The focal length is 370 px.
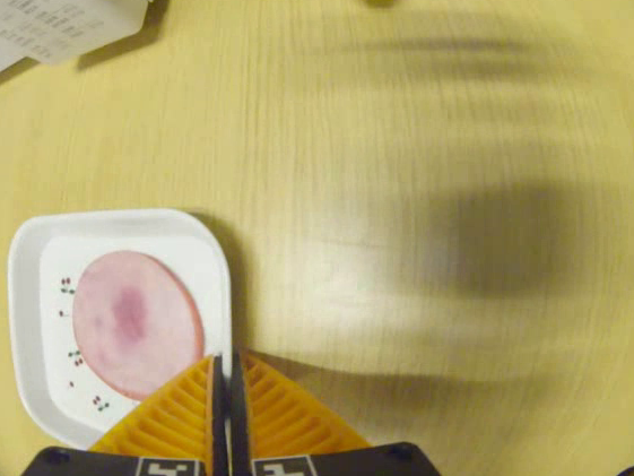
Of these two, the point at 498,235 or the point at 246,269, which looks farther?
the point at 246,269

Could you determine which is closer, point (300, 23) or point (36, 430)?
point (300, 23)

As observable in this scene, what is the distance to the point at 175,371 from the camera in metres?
0.15

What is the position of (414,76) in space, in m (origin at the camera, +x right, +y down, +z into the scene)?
(0.047, -0.077, 0.142)

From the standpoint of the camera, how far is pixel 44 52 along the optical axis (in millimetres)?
148

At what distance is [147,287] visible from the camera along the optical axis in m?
0.15

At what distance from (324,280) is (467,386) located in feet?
0.27

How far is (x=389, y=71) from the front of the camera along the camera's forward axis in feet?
0.47

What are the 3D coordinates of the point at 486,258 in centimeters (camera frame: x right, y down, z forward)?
(6.8, 1.0, 13.4)

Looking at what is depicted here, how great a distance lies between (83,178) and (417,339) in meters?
0.20

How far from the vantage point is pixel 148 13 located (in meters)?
0.17

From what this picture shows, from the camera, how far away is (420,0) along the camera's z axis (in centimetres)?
14.1

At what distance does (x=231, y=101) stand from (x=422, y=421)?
18.6 cm

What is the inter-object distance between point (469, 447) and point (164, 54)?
0.28m

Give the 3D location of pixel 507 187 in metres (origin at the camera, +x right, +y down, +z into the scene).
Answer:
(0.079, -0.021, 0.133)

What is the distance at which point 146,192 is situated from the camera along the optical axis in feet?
0.55

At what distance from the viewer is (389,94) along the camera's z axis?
0.473 feet

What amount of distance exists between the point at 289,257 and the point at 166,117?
0.343 ft

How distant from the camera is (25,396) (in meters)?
0.15

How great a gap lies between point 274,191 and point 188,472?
123 mm

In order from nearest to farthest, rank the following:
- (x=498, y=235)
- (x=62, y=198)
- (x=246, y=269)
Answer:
(x=498, y=235)
(x=246, y=269)
(x=62, y=198)

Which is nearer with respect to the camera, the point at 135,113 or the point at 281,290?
the point at 281,290

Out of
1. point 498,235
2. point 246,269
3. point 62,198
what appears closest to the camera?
point 498,235
